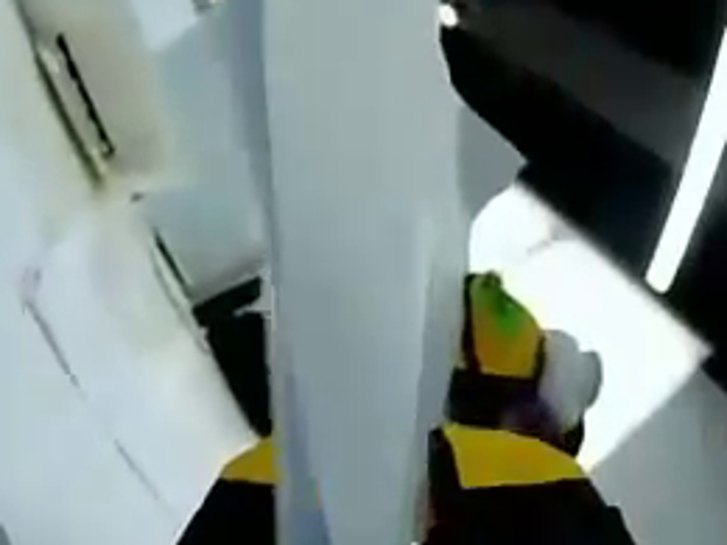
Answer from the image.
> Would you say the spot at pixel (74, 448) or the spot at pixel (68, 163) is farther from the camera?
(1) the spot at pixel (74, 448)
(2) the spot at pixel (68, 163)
2
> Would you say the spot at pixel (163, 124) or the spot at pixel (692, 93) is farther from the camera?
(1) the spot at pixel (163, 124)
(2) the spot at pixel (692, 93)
2
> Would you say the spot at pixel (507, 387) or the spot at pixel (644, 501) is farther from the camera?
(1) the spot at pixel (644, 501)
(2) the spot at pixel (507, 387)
1
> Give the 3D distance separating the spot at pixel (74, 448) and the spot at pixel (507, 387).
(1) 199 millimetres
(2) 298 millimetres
1
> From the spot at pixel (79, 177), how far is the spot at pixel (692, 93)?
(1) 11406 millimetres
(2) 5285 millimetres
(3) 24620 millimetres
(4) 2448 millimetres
4
